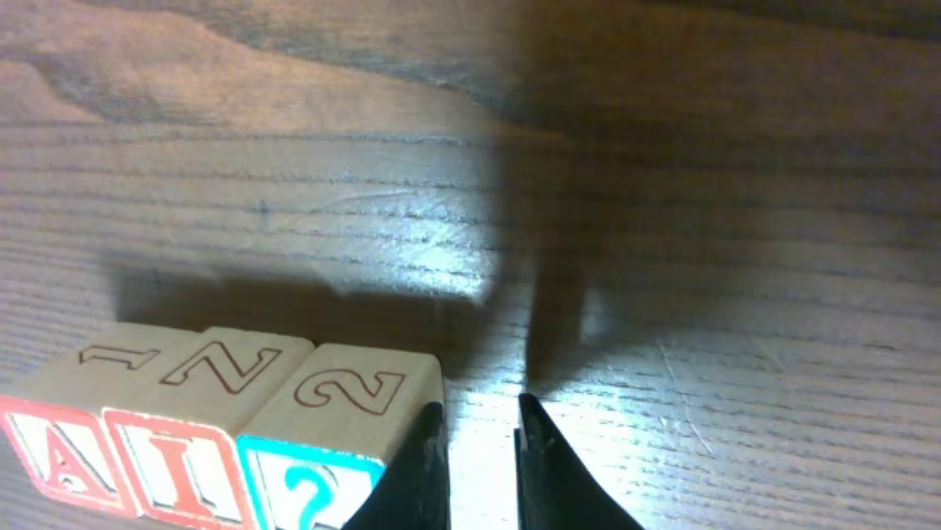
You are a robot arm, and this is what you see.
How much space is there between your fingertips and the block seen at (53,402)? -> 8 cm from the fingertips.
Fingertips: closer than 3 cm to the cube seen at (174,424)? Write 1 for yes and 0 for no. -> 0
